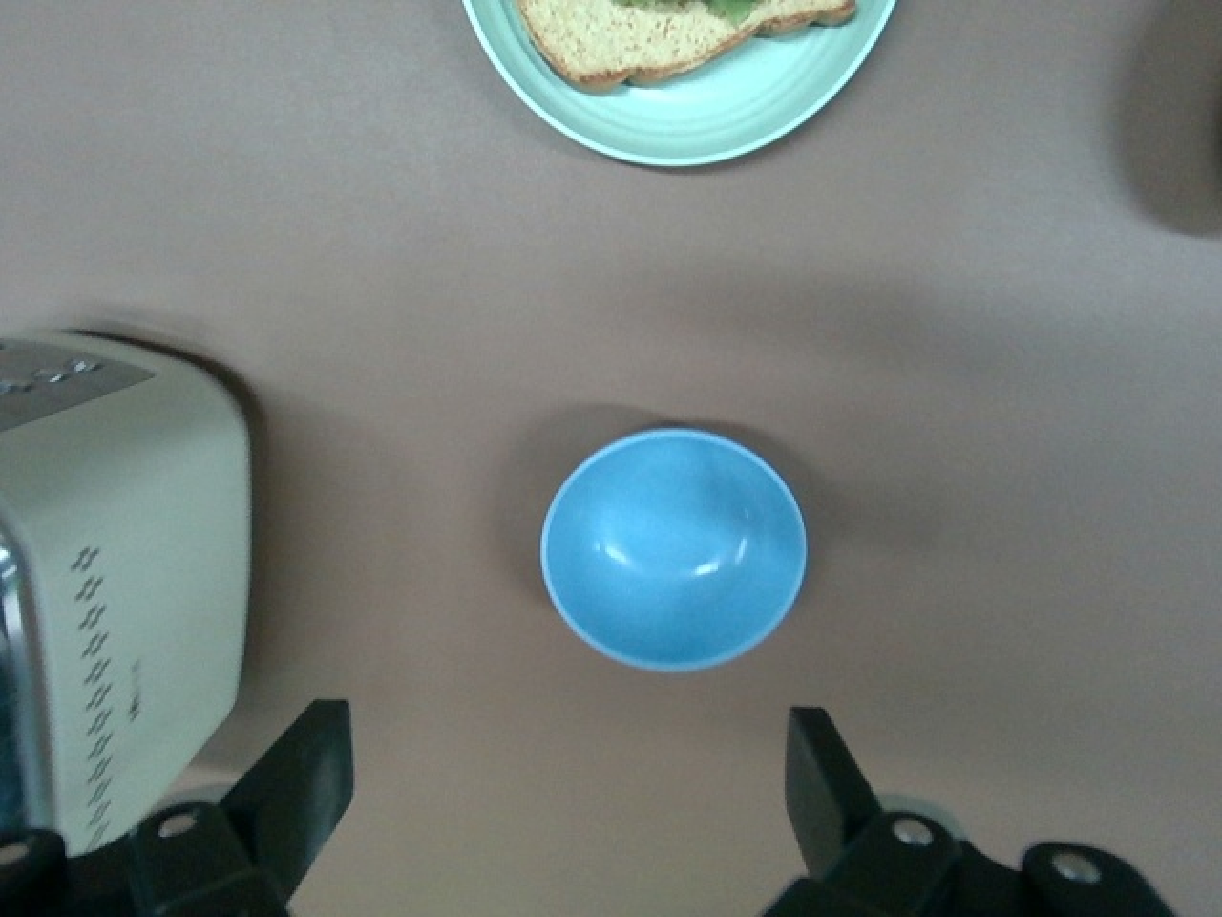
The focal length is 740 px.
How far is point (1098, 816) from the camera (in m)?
0.483
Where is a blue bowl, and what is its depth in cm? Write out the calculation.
Location: (673, 553)
Edge pixels: (585, 461), (763, 639)
Size in the image = √((763 − 585)² + (639 − 461)²) = 252 px
Physical size ≈ 13.5 cm
Distance from the camera = focal length × physical size / size in the image = 740 × 13.5 / 252 = 39.6 cm
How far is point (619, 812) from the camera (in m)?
0.501
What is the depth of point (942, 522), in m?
0.423
